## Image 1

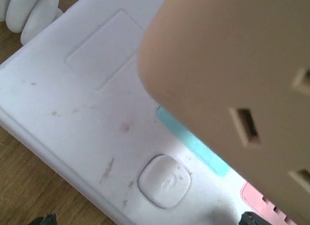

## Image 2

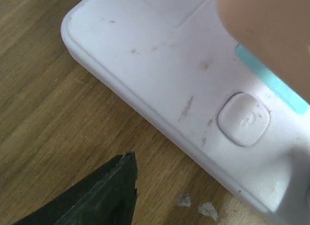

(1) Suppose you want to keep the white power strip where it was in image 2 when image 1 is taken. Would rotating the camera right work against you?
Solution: yes
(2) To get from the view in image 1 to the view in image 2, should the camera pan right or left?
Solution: left
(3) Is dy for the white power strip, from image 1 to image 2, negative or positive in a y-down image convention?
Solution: negative
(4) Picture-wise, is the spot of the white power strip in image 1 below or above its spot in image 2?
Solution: below
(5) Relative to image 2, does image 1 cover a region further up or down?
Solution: up
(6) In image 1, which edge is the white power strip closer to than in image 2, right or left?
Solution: left
